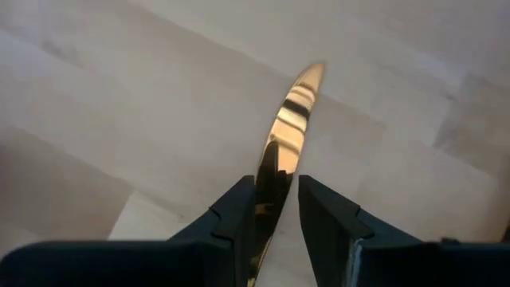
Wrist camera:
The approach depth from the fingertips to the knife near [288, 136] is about 0.04 metres.
